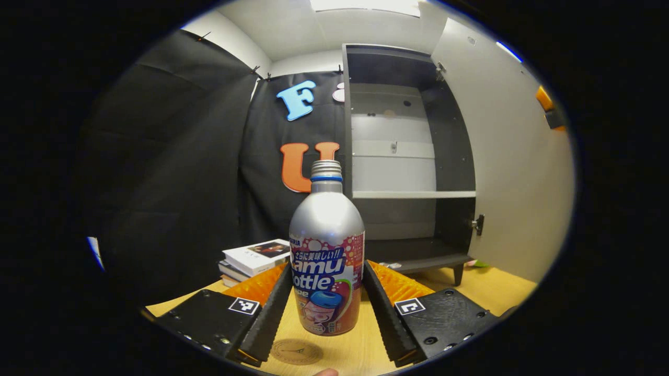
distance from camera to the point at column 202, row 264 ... 53.0cm
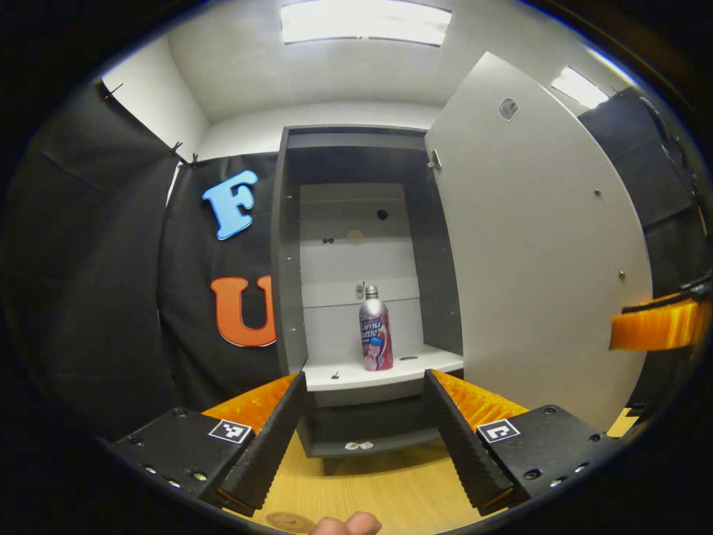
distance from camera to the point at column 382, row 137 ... 48.7cm
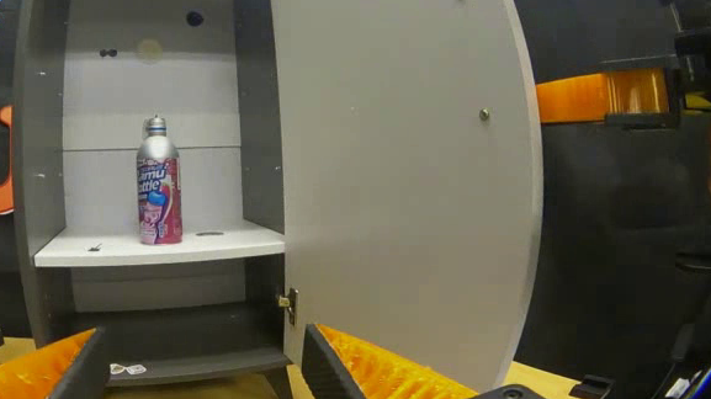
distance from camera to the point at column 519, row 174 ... 21.9cm
